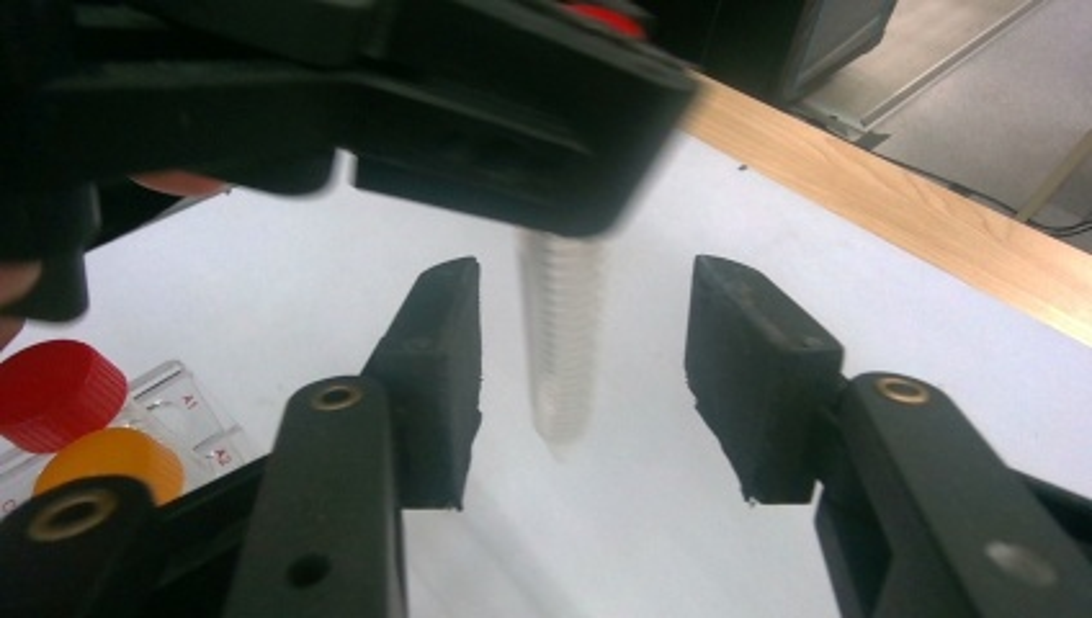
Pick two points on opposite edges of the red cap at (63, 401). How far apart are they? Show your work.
True size ≈ 2.1 cm
Edge pixels: (63, 341), (63, 446)
Size in the image = 446 - 341 = 105 px
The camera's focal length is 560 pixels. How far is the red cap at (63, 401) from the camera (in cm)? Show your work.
Depth = focal length * true size / size in the image = 560 * 2.1 / 105 = 11.2 cm
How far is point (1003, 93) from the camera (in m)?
1.681
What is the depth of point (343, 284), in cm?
29.1
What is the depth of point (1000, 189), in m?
1.403
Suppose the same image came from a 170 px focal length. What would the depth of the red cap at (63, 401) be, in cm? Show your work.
Depth = focal length * true size / size in the image = 170 * 2.1 / 105 = 3.4 cm
